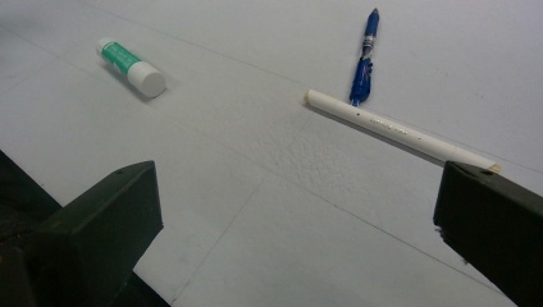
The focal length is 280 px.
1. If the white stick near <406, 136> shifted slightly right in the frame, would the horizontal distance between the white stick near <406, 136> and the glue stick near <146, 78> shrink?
no
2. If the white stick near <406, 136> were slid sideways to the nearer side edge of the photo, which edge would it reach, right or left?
right
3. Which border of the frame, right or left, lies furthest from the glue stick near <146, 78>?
right
